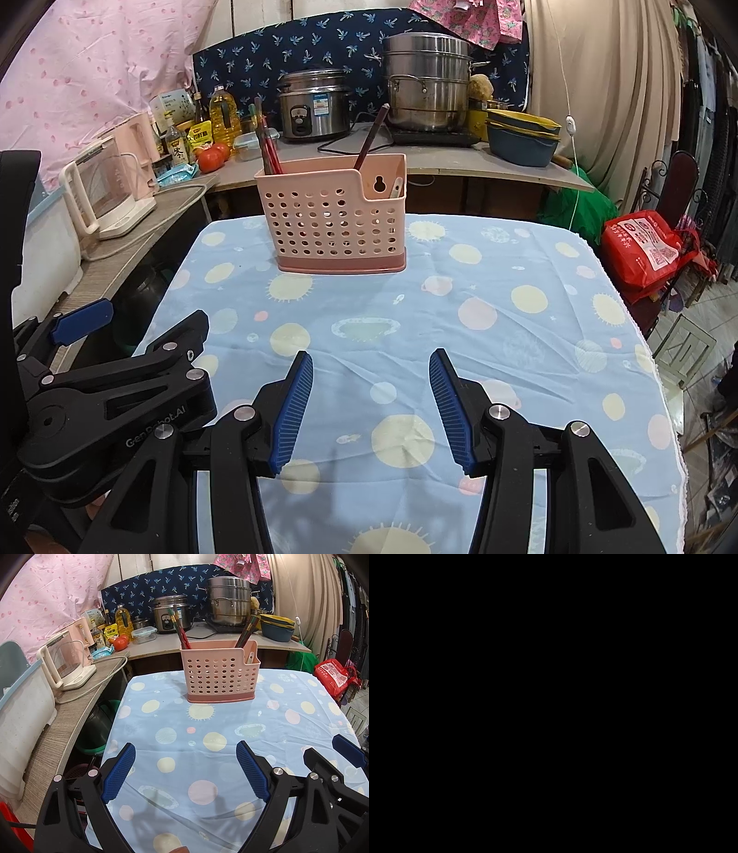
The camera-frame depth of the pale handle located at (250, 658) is 33.7 cm.
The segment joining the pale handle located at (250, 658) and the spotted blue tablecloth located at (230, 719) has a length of 17.6 cm.
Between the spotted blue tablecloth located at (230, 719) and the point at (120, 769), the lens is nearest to the point at (120, 769).
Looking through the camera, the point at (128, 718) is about 36.1 cm away.
